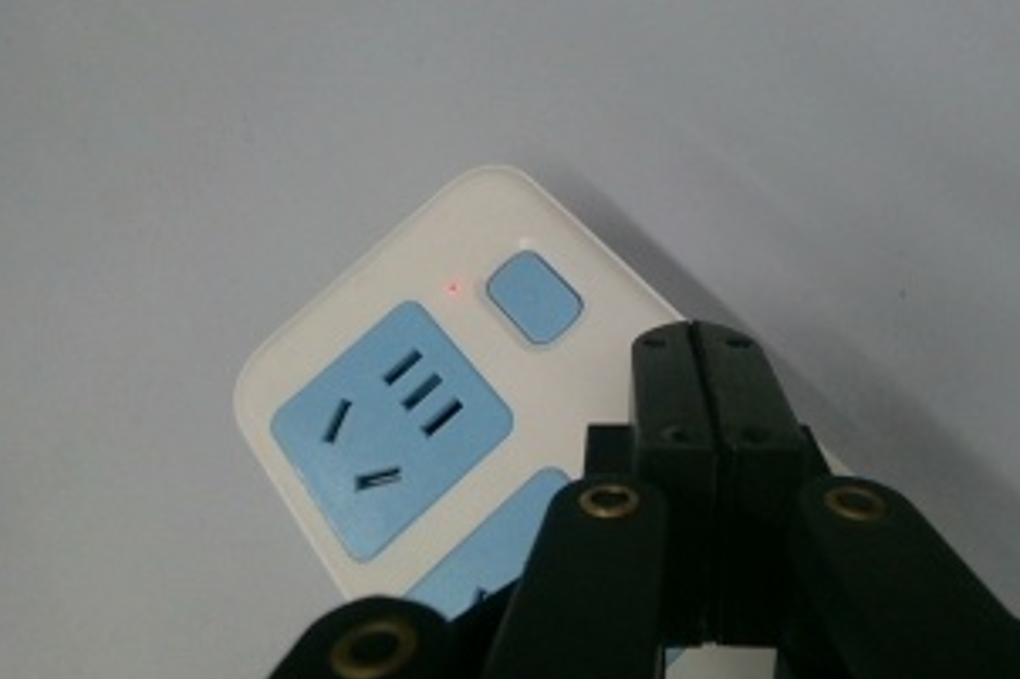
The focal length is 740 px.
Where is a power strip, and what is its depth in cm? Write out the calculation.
Position in the image: (427, 386)
Endpoints: (307, 532), (618, 256)
Span in pixels = √((618 − 307)² + (532 − 256)²) = 416 px
Physical span ≈ 6.8 cm
Depth = focal length × physical span ÷ span in pixels = 740 × 6.8 ÷ 416 = 12.1 cm
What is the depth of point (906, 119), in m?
0.153
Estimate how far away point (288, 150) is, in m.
0.192
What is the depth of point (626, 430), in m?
0.090
